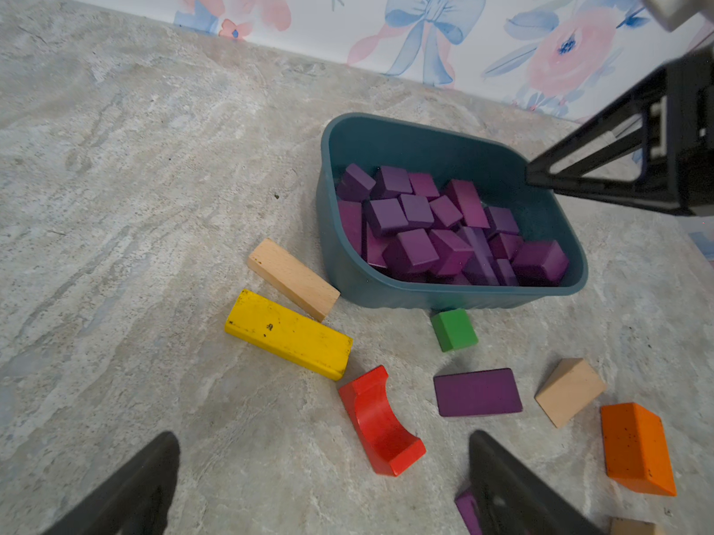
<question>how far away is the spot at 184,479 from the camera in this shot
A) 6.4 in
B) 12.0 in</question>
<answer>A</answer>
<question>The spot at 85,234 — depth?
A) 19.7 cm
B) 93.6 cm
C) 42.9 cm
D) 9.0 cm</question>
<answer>A</answer>
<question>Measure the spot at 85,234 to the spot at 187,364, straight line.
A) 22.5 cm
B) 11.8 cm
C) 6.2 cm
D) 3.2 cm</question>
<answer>B</answer>
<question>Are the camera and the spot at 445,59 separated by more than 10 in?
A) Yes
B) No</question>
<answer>A</answer>
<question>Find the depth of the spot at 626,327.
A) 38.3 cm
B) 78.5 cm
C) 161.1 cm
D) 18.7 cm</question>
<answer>A</answer>
